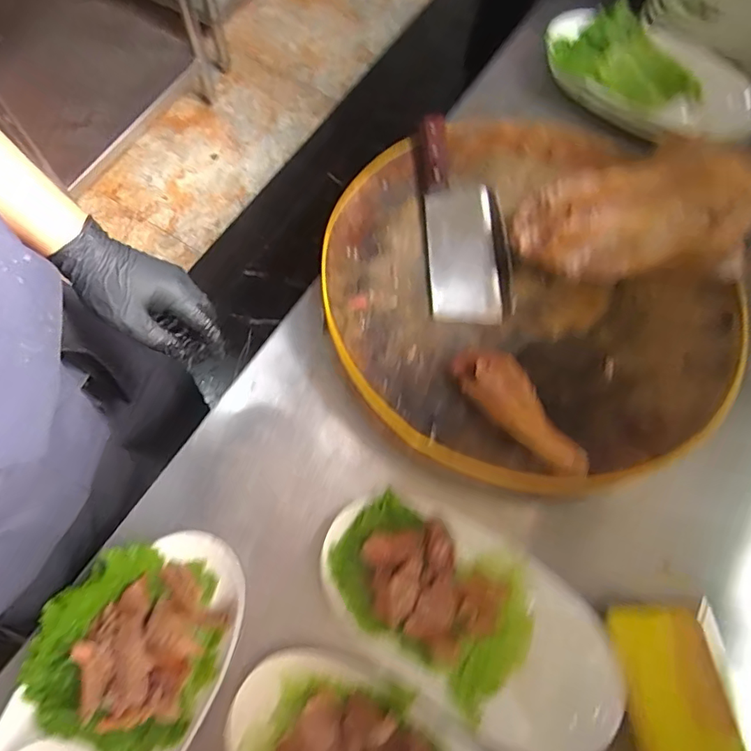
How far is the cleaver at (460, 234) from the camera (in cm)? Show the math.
Opposite edges: (440, 119), (462, 325)
Real span ≈ 24.8 cm
Span in pixels = √((462 − 440)² + (325 − 119)²) = 207 px
Focal length ≈ 520 px
Distance from the camera = focal length × real span / span in pixels = 520 × 24.8 / 207 = 62.3 cm
